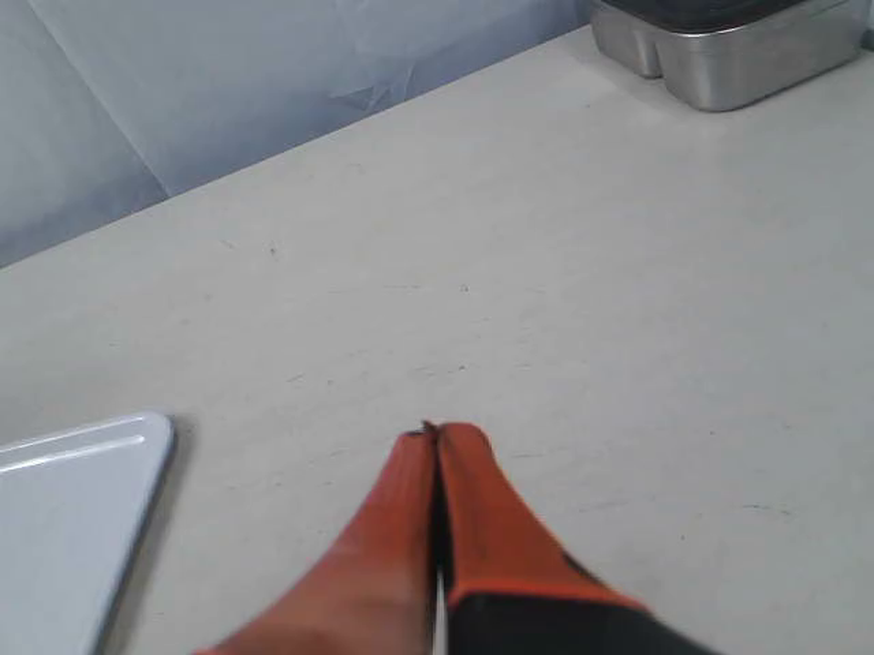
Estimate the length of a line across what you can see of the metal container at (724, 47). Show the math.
Real size ≈ 18.1 cm
Edge pixels: (608, 56), (856, 56)
Apparent size = 856 - 608 = 248 px
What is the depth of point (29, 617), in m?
0.33
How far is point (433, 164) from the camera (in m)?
0.54
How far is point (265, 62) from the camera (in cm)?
63.7
